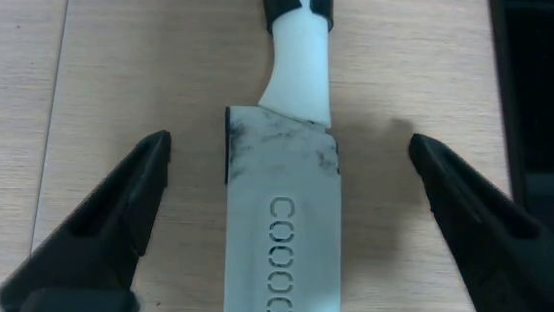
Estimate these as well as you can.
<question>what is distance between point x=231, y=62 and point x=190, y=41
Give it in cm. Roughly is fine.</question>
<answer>2 cm</answer>
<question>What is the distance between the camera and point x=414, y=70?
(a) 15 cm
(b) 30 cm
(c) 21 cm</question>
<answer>a</answer>
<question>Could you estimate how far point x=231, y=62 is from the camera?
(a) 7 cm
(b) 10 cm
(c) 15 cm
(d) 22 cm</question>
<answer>c</answer>
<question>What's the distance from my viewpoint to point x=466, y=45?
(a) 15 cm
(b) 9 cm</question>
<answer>a</answer>
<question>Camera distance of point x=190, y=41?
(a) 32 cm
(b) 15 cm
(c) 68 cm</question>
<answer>b</answer>
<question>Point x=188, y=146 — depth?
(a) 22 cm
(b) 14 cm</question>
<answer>b</answer>
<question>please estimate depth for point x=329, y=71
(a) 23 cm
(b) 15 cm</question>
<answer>b</answer>
